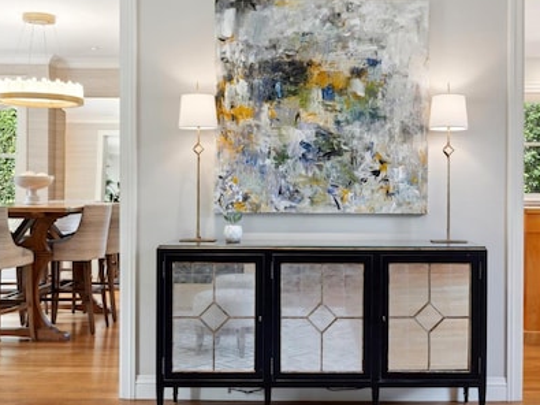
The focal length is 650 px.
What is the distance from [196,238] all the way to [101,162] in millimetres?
4683

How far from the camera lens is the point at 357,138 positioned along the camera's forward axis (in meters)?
3.49

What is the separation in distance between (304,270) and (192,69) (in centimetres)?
131

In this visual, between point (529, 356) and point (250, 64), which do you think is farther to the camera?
point (529, 356)

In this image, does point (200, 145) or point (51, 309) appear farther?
point (51, 309)

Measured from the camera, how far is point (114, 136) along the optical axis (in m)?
7.78

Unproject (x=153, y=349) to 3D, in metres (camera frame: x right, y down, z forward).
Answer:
(-0.63, 0.81, 3.62)

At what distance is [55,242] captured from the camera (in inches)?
211

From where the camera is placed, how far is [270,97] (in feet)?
11.6

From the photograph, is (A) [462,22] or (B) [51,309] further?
(B) [51,309]

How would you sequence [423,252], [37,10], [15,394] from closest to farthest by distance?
[423,252], [15,394], [37,10]

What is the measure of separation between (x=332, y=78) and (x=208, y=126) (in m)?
0.73

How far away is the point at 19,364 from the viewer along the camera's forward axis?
4385mm

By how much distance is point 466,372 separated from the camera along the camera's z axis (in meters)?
3.06

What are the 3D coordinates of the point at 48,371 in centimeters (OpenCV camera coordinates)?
(-138, 106, 420)

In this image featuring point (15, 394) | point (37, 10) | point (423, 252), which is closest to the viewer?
point (423, 252)

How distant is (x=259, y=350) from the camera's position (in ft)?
10.2

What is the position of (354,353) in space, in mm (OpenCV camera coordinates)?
(408, 725, 3086)

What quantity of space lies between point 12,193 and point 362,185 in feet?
17.7

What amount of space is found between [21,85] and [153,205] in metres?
2.62

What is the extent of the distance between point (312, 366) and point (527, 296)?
2655 millimetres

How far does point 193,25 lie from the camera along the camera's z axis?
3585mm

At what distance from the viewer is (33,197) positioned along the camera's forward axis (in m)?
5.97
